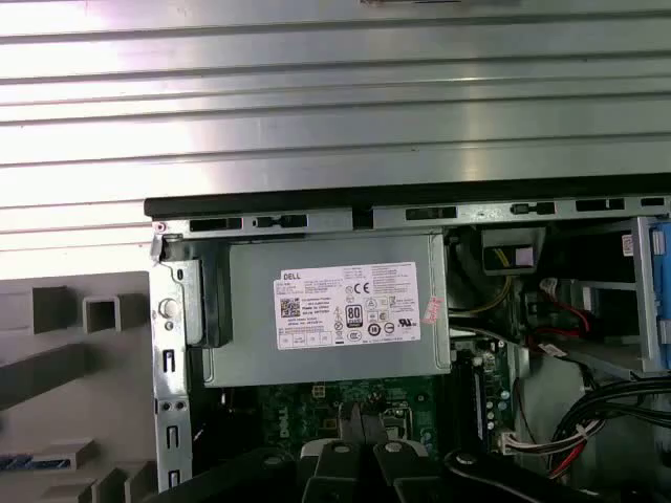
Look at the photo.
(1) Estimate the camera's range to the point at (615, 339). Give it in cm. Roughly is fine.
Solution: Looks like 29cm.
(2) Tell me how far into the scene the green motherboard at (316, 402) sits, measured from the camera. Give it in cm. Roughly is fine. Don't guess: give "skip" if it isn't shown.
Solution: Depth: 36cm.
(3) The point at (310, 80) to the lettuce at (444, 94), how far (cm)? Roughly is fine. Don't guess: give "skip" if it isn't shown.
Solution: skip
